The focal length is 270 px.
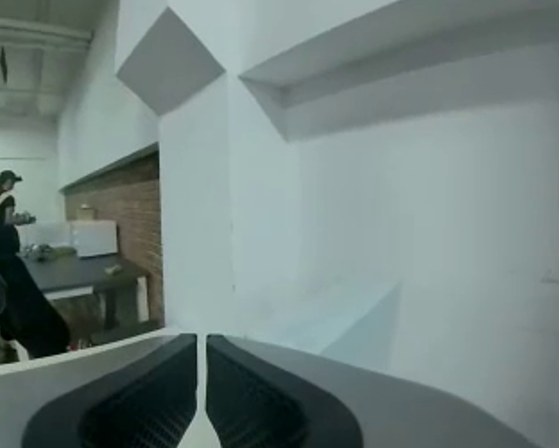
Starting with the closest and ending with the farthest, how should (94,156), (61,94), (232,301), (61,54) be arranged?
(232,301) → (94,156) → (61,54) → (61,94)

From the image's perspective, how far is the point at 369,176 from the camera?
59.0cm

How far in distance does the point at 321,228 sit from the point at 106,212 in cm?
213.1

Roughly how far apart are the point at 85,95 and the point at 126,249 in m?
1.64

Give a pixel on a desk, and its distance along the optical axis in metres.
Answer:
(61, 266), 1.427 metres

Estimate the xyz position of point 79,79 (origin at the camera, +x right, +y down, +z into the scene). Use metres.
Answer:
(-2.122, -1.600, 2.179)

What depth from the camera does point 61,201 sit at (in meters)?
4.18

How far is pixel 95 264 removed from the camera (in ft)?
5.04

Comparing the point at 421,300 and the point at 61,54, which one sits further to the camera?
the point at 61,54

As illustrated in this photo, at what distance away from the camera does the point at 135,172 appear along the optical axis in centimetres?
152.2

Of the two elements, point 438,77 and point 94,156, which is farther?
point 94,156

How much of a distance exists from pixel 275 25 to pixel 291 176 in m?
0.37

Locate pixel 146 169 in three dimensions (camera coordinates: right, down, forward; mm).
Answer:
(-758, -313, 1398)

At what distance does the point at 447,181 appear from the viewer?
488 millimetres

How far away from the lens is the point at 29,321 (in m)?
0.76

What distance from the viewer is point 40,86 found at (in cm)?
281.4

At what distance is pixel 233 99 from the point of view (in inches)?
23.31

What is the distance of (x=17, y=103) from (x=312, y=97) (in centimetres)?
544.2
